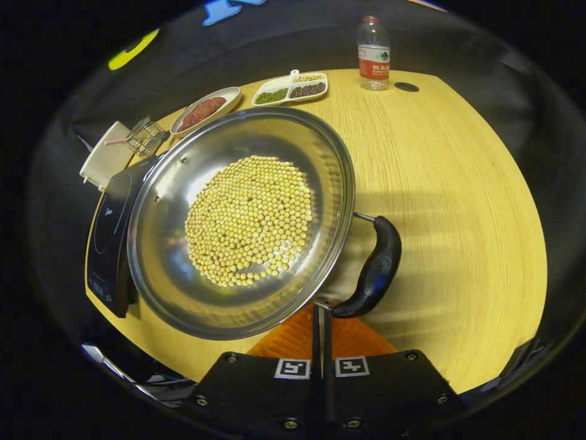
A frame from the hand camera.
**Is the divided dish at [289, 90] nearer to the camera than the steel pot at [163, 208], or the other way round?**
steel pot

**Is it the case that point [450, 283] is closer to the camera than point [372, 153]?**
yes

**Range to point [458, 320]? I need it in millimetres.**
122

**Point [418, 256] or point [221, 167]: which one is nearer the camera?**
point [418, 256]

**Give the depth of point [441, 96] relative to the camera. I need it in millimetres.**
247

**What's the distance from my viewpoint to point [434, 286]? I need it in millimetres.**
147

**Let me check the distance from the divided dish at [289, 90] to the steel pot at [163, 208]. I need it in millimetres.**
350

